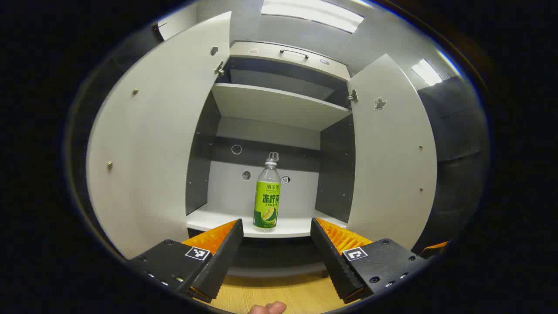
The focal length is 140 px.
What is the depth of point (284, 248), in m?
0.467
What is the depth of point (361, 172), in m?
0.340
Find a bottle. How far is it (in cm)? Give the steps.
Position in the image: (267, 194)
Opposite edges: (255, 189), (280, 192)
Size in pixels = √((280 - 255)² + (192 - 189)²) = 25 px
Real size ≈ 5.8 cm
Depth = focal length · real size / size in pixels = 140 · 5.8 / 25 = 32.5 cm
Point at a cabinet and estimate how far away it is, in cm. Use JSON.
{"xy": [279, 104], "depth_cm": 44.0}
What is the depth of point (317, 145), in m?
0.621
